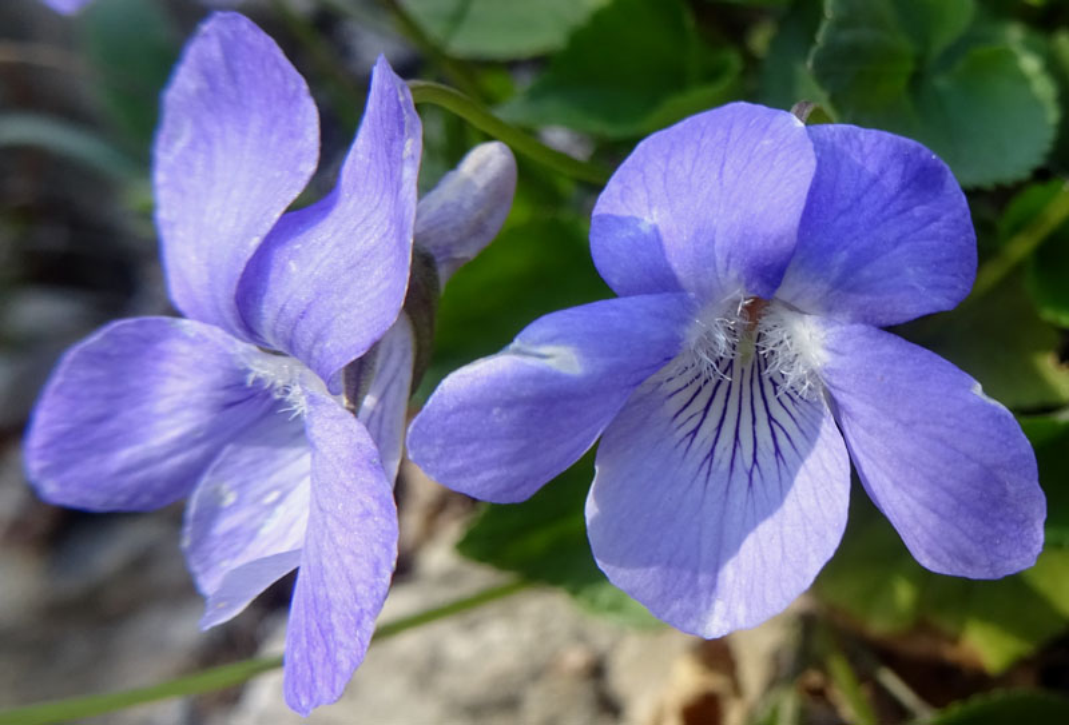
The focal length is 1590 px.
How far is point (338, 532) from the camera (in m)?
0.052
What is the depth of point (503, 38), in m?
0.088
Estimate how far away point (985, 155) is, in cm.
7.0
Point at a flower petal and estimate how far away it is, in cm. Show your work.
Pixel: (342, 245)
Endpoints: (297, 357), (406, 87)
Apparent size = sqrt((406 - 297)**2 + (357 - 87)**2) = 291 px
Physical size ~ 1.0 cm
Depth = focal length * physical size / apparent size = 1590 * 1.0 / 291 = 5.5 cm
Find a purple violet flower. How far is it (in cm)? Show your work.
Pixel: (271, 350)
Endpoints: (277, 46), (287, 702)
Apparent size = sqrt((287 - 277)**2 + (702 - 46)**2) = 656 px
Physical size ~ 2.4 cm
Depth = focal length * physical size / apparent size = 1590 * 2.4 / 656 = 5.8 cm
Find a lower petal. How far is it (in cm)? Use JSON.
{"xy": [340, 558], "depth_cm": 5.2}
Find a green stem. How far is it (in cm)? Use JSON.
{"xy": [505, 131], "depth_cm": 6.6}
